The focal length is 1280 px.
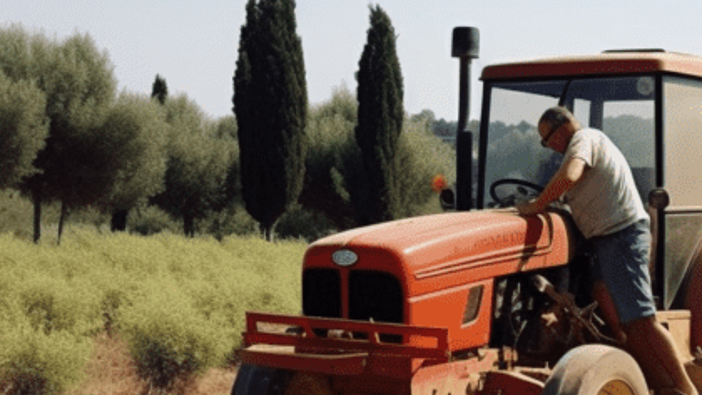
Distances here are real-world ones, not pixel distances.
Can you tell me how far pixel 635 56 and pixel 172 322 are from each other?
206 inches

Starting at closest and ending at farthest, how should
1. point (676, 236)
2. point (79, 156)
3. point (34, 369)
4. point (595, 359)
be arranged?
point (595, 359), point (676, 236), point (34, 369), point (79, 156)

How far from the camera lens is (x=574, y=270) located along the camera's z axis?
6220 millimetres

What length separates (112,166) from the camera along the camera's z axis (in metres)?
26.1

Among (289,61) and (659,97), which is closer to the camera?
(659,97)

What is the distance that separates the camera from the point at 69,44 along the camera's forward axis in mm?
26218

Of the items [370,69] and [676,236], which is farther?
[370,69]

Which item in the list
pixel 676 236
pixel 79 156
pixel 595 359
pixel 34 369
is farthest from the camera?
pixel 79 156

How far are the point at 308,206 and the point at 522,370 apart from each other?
28.3m

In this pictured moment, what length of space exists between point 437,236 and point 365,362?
646mm

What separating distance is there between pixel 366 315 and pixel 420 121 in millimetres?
32269

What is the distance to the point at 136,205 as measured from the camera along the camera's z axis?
29.0 m

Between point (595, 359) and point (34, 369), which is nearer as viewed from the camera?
point (595, 359)

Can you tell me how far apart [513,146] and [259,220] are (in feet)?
71.9

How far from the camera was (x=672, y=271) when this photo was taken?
6325 mm

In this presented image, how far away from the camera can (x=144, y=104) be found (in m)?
27.3

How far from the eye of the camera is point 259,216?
28.0m

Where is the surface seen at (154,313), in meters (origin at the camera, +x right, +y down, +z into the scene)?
(-1.53, 0.92, 10.38)

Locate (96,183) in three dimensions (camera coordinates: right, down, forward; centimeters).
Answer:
(-496, -27, 2613)

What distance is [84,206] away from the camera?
27.1 metres

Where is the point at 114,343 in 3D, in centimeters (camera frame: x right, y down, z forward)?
(-224, 140, 1260)

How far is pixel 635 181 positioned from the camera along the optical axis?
249 inches

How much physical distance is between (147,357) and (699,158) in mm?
5412
